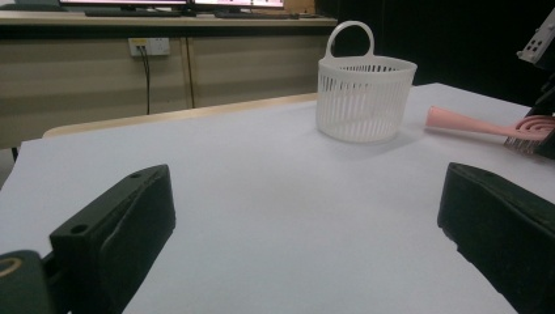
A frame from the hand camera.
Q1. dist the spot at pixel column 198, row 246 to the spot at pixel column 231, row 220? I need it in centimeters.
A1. 3.6

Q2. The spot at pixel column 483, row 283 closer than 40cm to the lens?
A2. yes

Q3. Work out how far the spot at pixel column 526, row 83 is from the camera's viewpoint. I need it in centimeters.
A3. 93.9

